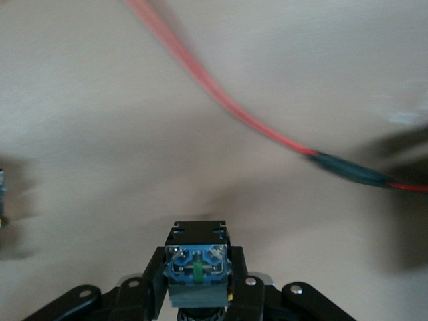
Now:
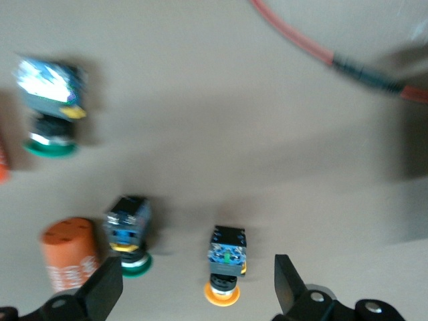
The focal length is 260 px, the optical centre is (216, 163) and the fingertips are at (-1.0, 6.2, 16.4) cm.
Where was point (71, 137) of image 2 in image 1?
out of view
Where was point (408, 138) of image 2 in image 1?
[402, 228]
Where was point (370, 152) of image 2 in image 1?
[363, 243]
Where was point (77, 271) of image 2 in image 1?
out of view
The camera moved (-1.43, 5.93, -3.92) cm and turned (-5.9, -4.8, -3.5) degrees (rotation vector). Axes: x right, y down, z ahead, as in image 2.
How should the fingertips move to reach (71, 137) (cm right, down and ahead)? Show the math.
Same point in image 1: out of view, so can't triangulate
Depth ≈ 23.3 cm
Right of the camera = (x − centre x) × depth / focal length = (71 − 216) × 23.3 / 260 = -13.0 cm
Down from the camera = (y − centre y) × depth / focal length = (137 − 163) × 23.3 / 260 = -2.3 cm
From the fingertips = (right, down, depth) − fingertips = (-13.0, -2.3, 23.3) − (-1.0, 6.2, 16.4) = (-12.0, -8.5, 6.9) cm
Between the fingers? no
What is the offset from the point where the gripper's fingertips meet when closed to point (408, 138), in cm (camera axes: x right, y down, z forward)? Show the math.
Same point in image 1: (402, 228)
Lens distortion: small
Corrected for the turn = (402, 228) rotated by (5.9, 4.8, 3.5) degrees = (428, 216)
Parallax in y = 216 − 138 = 78 px
Pixels from centre = 216 − 163 = 53 px
Depth = (focal length × move down − pixels from centre × move ahead) / parallax = (260 × 5.93 − 53 × (-3.92)) / 78 = (1541.8 − (-207.76)) / 78 = 1749.56 / 78 = 22.4 cm
Right of the camera ≈ 16.8 cm
Down from the camera ≈ -2.2 cm
From the fingertips = (right, down, depth) − fingertips = (16.8, -2.2, 22.4) − (-1.0, 6.2, 16.4) = (17.8, -8.4, 6.0) cm
Between the fingers? no
